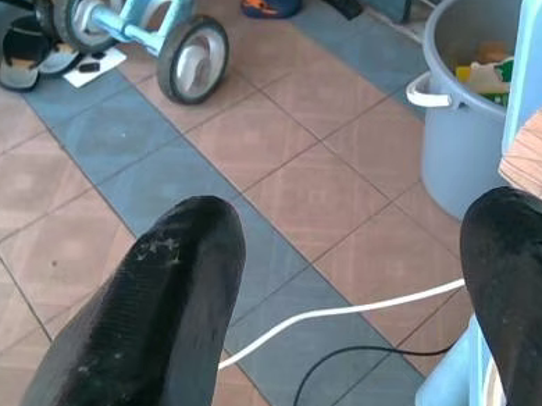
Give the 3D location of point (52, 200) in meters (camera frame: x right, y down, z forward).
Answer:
(-0.387, -0.004, 1.042)

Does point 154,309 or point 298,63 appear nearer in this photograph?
point 154,309

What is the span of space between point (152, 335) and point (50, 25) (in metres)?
1.28

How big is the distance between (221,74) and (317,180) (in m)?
0.30

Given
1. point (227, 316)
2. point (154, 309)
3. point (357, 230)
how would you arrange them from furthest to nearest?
point (357, 230) > point (227, 316) > point (154, 309)

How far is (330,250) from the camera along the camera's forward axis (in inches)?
37.39

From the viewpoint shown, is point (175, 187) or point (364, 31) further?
point (364, 31)

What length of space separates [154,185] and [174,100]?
0.577 feet

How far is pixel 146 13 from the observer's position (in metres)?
1.17

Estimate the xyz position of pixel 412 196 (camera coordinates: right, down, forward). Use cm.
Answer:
(25.3, -1.1, 99.2)

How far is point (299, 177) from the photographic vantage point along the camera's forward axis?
1.03m

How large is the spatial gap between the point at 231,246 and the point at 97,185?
3.294 feet

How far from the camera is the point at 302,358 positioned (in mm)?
856

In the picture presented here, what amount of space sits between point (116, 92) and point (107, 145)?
138 mm

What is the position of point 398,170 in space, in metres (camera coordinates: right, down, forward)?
(0.235, -0.060, 1.026)

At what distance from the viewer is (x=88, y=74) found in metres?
1.21

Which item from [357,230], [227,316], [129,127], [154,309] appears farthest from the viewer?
[129,127]

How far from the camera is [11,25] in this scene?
1244mm

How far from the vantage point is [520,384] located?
7.9cm

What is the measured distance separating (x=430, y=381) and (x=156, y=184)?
58.3 centimetres

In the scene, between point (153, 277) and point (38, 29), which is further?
point (38, 29)

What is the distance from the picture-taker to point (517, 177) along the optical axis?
26.2 centimetres

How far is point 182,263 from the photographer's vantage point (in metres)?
0.07
